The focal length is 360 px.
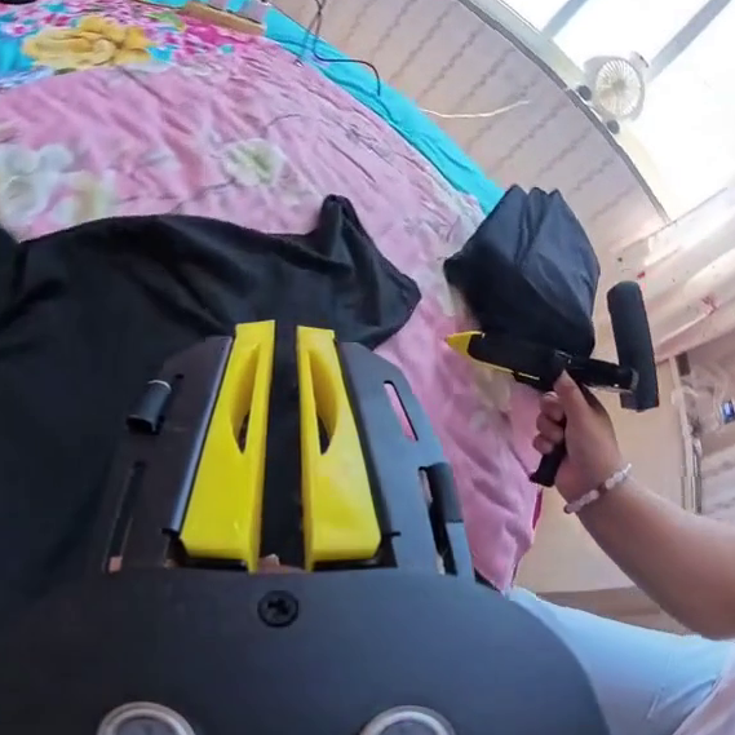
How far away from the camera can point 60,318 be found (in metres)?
0.19

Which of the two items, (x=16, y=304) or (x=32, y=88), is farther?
(x=32, y=88)

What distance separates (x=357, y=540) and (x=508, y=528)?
1.290 feet

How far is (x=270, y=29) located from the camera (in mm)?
571

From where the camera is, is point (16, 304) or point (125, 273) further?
point (125, 273)

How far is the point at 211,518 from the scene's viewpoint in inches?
2.50

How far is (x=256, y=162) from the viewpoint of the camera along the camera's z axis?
1.202 ft

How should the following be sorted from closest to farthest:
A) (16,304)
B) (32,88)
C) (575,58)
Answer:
(16,304)
(32,88)
(575,58)

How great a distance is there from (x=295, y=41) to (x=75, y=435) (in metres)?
0.87

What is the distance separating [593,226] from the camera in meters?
1.24

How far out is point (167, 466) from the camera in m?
0.07

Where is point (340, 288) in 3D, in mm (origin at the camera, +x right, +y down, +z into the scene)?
(-26, -79, 362)

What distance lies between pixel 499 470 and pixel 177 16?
0.95m

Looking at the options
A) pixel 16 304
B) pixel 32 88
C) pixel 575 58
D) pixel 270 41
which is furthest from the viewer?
pixel 575 58

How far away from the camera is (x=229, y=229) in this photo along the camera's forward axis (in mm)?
290

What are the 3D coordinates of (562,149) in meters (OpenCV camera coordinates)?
(0.754, -0.755, 1.101)

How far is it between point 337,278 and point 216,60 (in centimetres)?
48.0

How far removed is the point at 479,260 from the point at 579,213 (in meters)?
1.12

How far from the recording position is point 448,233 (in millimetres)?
559

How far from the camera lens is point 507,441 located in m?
0.44

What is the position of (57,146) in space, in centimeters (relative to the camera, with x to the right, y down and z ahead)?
(-28.4, -20.4, 21.5)

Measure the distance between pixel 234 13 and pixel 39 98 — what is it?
550 mm

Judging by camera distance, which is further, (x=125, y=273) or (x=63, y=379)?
(x=125, y=273)
